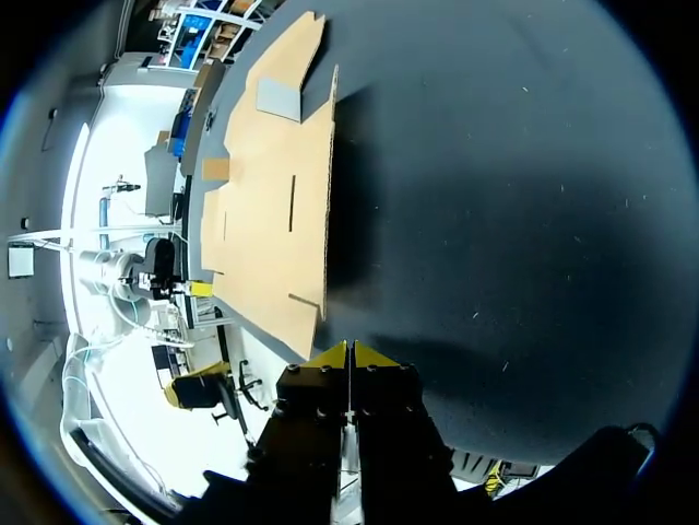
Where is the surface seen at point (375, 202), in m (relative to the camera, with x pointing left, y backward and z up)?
(-0.012, -0.115, 0.031)

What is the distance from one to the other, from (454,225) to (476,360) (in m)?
0.06

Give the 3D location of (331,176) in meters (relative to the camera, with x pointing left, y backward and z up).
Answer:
(0.013, -0.137, 0.054)

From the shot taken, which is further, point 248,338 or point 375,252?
point 248,338

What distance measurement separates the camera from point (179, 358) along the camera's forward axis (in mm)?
2289

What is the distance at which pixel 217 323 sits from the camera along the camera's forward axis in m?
1.27

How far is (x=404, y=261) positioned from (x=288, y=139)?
5.89 inches

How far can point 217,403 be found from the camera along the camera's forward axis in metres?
2.01

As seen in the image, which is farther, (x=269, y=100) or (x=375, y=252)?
(x=269, y=100)

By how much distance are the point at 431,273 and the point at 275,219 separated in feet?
0.47

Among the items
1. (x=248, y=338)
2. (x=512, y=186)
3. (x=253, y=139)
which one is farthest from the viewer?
(x=248, y=338)

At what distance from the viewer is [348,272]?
13.0cm

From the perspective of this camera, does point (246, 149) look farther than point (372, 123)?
Yes

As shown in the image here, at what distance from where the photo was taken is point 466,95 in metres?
0.07

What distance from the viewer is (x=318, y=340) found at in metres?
0.15

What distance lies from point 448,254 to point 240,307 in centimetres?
23.7

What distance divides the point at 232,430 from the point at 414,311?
4586 mm

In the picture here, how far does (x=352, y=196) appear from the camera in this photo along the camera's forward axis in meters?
0.13

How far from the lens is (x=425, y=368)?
98 mm

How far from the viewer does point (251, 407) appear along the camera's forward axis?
261.5cm

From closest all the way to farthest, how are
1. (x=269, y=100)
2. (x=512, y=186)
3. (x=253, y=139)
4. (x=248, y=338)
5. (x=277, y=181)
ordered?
(x=512, y=186)
(x=269, y=100)
(x=277, y=181)
(x=253, y=139)
(x=248, y=338)

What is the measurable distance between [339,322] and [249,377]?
3.02 meters

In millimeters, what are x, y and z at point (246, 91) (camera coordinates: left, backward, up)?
(181, -282, 293)
